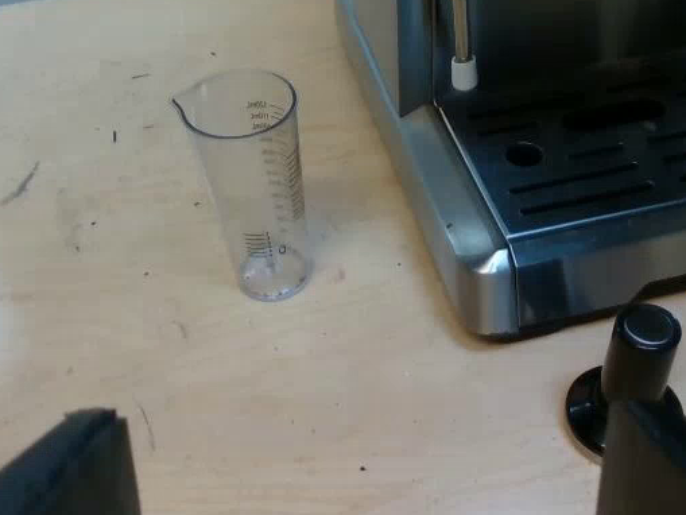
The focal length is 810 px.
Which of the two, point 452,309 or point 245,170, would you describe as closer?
point 245,170

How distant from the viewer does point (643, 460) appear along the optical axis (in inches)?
4.08

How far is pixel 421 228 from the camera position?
436 millimetres

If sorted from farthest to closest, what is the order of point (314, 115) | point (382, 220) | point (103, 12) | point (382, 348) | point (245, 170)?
1. point (103, 12)
2. point (314, 115)
3. point (382, 220)
4. point (382, 348)
5. point (245, 170)

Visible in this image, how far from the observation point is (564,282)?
1.247 ft

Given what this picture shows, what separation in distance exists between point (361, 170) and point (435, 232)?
0.111 meters

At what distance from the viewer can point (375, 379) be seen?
15.57 inches

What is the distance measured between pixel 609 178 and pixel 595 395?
0.352 feet

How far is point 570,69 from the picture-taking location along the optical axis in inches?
18.08

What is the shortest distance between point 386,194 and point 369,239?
38 millimetres

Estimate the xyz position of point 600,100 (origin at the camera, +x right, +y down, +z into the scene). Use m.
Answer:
(0.138, -0.084, 0.442)

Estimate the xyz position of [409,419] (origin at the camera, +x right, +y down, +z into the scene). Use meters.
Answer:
(0.031, 0.076, 0.378)

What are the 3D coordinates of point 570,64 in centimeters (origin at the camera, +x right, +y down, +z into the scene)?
(12.6, -10.7, 45.7)

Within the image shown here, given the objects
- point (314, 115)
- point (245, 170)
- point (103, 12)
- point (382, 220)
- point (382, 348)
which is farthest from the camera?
point (103, 12)

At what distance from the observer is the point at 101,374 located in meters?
0.411

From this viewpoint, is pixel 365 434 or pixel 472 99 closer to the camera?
pixel 365 434

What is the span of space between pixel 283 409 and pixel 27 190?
239 mm

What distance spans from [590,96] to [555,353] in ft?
0.477

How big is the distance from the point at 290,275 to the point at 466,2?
0.159 m

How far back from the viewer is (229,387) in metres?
0.399

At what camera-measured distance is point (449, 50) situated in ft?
1.397

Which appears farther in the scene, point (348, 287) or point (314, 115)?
point (314, 115)

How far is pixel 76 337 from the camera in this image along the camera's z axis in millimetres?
428
